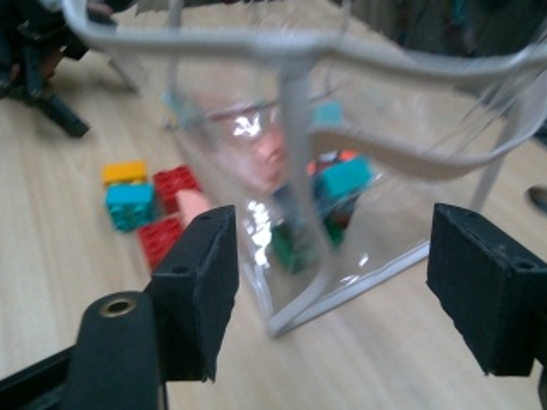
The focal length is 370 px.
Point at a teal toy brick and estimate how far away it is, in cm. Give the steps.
Location: (129, 199)
Endpoints: (130, 185), (130, 229)
Span in pixels = 229 - 185 = 44 px
Actual span ~ 3.5 cm
Depth = focal length * actual span / span in pixels = 370 * 3.5 / 44 = 29.4 cm
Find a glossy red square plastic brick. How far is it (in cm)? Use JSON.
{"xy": [175, 180], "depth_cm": 30.3}
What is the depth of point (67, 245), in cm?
27.2
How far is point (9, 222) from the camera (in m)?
0.278
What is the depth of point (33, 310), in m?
0.237
